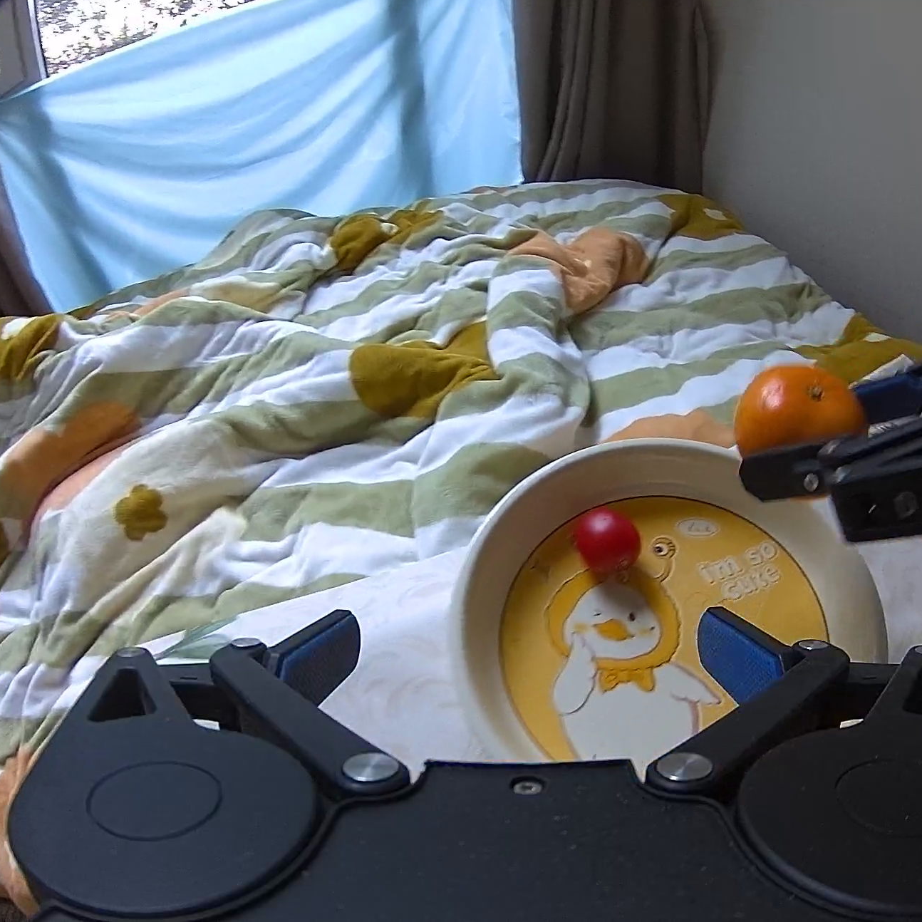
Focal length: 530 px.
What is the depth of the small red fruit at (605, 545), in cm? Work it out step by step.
Actual size: about 2.9 cm
Opposite edges: (582, 559), (636, 528)
Apparent size = sqrt((636 - 582)^2 + (559 - 528)^2) = 62 px
Depth = focal length * actual size / apparent size = 530 * 2.9 / 62 = 24.8 cm
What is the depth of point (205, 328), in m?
0.64
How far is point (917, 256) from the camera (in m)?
0.67
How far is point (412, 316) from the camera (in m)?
0.72
